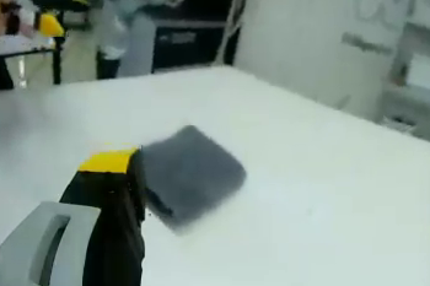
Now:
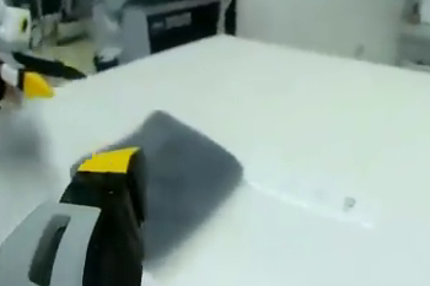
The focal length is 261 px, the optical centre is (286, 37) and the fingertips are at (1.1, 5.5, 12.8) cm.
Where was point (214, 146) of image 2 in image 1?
[227, 154]
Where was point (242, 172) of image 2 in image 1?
[246, 176]
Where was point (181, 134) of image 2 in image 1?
[204, 141]
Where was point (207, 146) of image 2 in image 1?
[224, 155]
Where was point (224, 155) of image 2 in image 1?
[234, 162]
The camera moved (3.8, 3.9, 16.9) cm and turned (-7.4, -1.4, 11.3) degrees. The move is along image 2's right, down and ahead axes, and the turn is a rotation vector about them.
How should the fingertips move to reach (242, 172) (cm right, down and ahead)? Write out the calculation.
Match in image 1: (246, 176)
Lens distortion: large, but it has little effect on this depth
Corrected for the turn = (246, 176) rotated by (7.4, 1.4, -11.3) degrees = (278, 139)
Disparity in x = 278 - 242 = 36 px
Pixels from centre = 278 - 286 = -8 px
Depth = (focal length · move right - pixels from centre · move ahead) / disparity = (261 · 3.8 - (-8) · 16.9) / 36 = (991.8 - (-135.2)) / 36 = 1127 / 36 = 31.3 cm
Right of the camera ≈ -5.9 cm
Down from the camera ≈ 18.0 cm
Offset = (right, down, depth) - fingertips = (-5.9, 18.0, 31.3) - (1.1, 5.5, 12.8) = (-7.0, 12.5, 18.5) cm
Between the fingers? no
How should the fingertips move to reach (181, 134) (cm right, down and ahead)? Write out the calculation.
Match in image 1: (204, 141)
Lens distortion: too large to triangulate
Estimated depth ≈ 32.0 cm
Right of the camera ≈ -14.5 cm
Down from the camera ≈ 13.3 cm
Offset = (right, down, depth) - fingertips = (-14.5, 13.3, 32.0) - (1.1, 5.5, 12.8) = (-15.6, 7.8, 19.2) cm
Between the fingers? no
